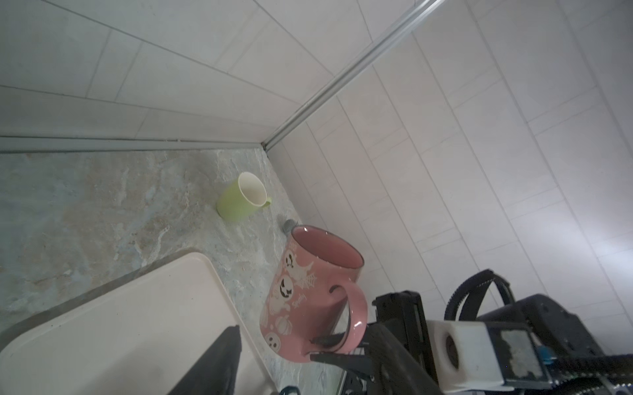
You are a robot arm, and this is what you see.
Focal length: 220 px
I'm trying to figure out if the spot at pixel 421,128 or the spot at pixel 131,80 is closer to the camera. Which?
the spot at pixel 131,80
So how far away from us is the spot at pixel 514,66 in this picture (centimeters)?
54.9 centimeters
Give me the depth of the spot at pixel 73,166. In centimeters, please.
34.1 centimeters
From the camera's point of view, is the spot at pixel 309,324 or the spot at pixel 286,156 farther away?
the spot at pixel 286,156
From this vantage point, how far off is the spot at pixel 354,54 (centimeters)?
60.7 centimeters
